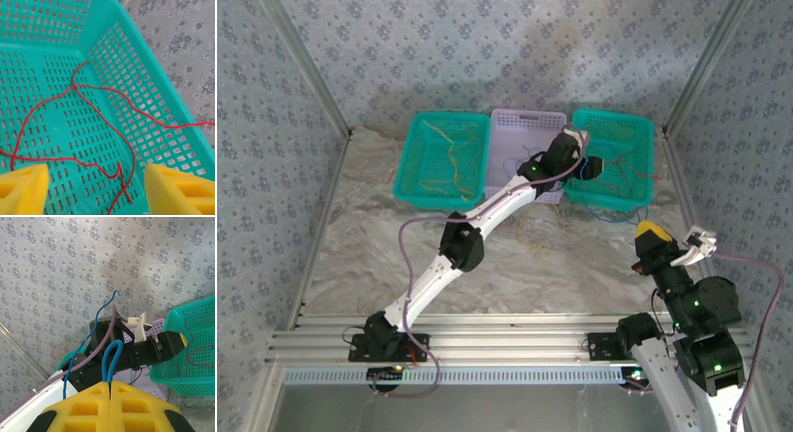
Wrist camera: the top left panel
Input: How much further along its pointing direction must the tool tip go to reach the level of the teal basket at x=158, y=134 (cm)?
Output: 13.6
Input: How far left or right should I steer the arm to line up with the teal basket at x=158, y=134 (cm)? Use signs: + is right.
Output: 8.8
